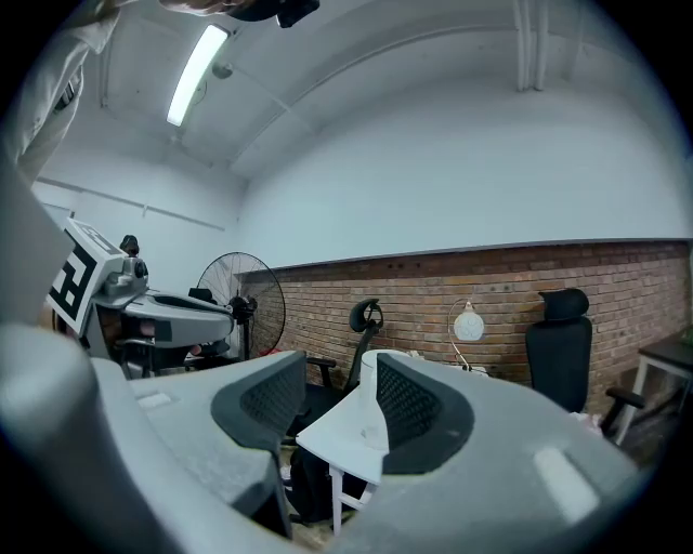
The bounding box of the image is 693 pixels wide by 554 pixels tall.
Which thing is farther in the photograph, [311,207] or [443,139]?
[311,207]

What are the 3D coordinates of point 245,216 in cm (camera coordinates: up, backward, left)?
(87.2, -224.6, 156.0)

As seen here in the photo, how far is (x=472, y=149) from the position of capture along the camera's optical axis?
727 mm

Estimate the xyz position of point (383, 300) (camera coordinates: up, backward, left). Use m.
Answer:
(-0.187, -1.084, -0.262)

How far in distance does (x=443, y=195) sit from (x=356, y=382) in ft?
3.579

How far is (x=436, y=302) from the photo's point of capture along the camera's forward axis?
2.953 ft

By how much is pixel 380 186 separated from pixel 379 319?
914 millimetres

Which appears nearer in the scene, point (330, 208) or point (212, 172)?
point (330, 208)

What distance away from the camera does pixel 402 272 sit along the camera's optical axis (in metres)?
1.043

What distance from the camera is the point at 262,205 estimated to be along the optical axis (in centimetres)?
196.3

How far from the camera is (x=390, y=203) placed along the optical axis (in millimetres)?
1005

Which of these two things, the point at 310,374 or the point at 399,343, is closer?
the point at 399,343

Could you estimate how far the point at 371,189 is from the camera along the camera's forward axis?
1.090 metres

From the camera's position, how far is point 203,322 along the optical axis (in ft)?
0.345

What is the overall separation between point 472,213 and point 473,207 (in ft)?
0.137

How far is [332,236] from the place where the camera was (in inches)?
48.31

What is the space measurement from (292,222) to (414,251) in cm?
117.0

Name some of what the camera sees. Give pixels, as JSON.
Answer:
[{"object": "electric kettle", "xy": [368, 379]}]
